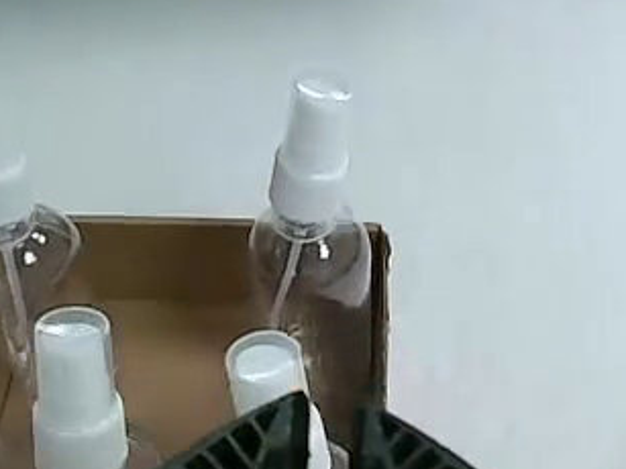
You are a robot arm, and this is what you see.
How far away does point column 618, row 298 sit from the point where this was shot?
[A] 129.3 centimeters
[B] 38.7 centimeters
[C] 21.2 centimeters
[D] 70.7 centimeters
[B] 38.7 centimeters

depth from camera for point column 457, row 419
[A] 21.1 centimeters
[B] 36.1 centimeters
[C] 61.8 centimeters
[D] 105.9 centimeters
[B] 36.1 centimeters

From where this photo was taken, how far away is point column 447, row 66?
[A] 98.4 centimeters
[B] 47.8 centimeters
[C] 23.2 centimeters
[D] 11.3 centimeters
[B] 47.8 centimeters

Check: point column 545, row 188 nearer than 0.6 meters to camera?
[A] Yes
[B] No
[A] Yes

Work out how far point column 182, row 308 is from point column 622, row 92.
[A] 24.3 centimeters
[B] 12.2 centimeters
[A] 24.3 centimeters

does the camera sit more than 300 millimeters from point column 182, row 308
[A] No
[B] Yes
[B] Yes

